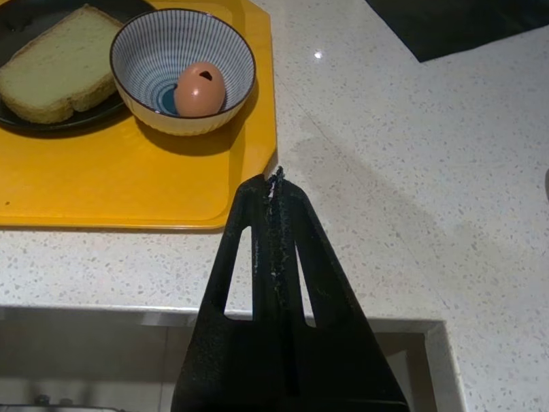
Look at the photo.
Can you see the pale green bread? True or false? true
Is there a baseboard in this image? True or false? false
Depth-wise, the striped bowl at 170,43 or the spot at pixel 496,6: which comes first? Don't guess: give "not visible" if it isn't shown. striped bowl at 170,43
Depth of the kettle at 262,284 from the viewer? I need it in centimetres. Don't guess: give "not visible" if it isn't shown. not visible
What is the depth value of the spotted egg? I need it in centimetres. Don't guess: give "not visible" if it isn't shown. 34.3
